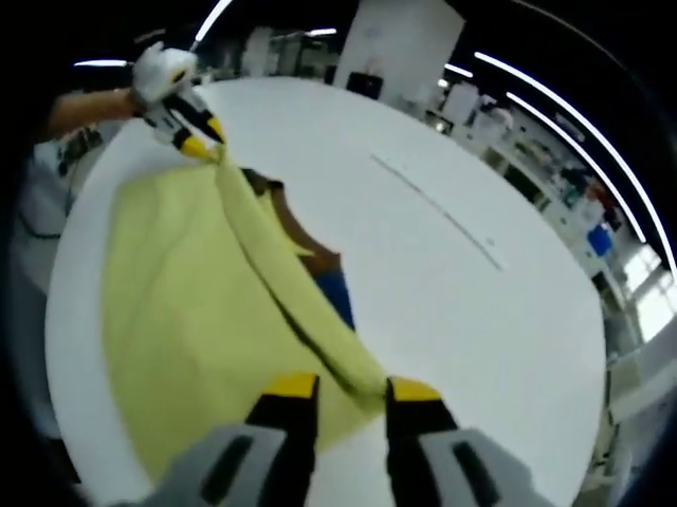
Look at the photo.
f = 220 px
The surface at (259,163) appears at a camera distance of 10.7 inches.
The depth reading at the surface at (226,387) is 4.4 inches.
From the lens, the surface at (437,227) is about 10.9 inches away.
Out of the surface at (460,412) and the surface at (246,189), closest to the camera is the surface at (460,412).
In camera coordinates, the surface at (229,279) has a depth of 6.1 inches.
